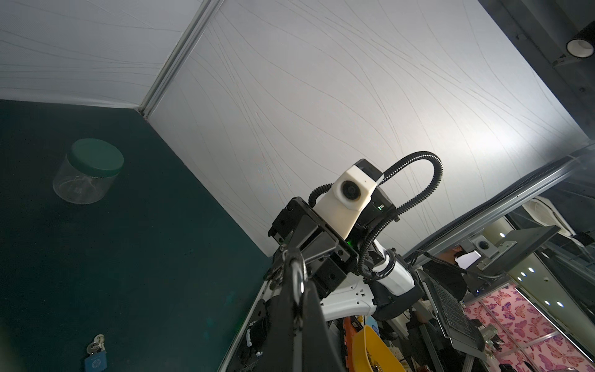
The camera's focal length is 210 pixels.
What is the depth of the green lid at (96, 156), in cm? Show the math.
Actual size ≈ 7.7 cm
Edge pixels: (88, 175), (104, 141)
Apparent size = √((104 - 88)² + (175 - 141)²) = 38 px
Depth = focal length × actual size / apparent size = 210 × 7.7 / 38 = 42.6 cm
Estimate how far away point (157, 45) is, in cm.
65.3
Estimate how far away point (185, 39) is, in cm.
69.7
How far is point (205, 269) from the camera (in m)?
0.56
